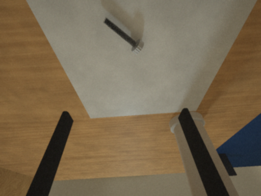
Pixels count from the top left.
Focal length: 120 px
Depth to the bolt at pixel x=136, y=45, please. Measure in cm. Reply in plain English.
Along the camera's viewing axis, the bolt at pixel x=136, y=45 is 16.4 cm out.
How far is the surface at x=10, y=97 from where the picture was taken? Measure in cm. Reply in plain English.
The surface at x=10, y=97 sits 24.4 cm from the camera.
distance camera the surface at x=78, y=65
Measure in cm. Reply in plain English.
The depth of the surface at x=78, y=65 is 19.8 cm.
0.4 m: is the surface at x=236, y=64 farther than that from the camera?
no
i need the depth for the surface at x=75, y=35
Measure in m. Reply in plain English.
The surface at x=75, y=35 is at a depth of 0.164 m.
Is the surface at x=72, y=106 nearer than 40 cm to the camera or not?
yes
